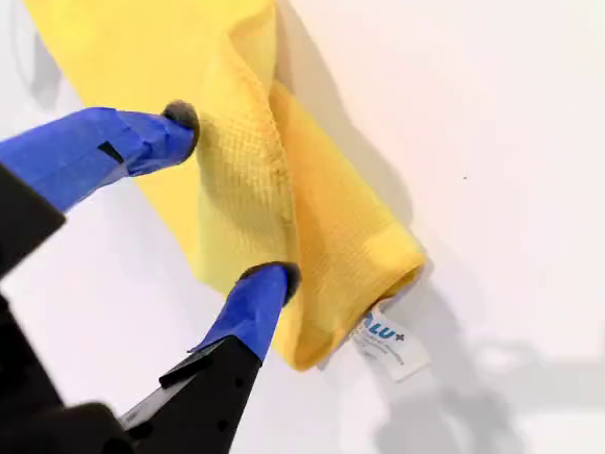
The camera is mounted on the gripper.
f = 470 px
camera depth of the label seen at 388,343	19 centimeters.
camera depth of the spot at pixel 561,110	15 centimeters.
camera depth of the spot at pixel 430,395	19 centimeters.
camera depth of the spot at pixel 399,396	20 centimeters.
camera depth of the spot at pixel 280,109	18 centimeters.
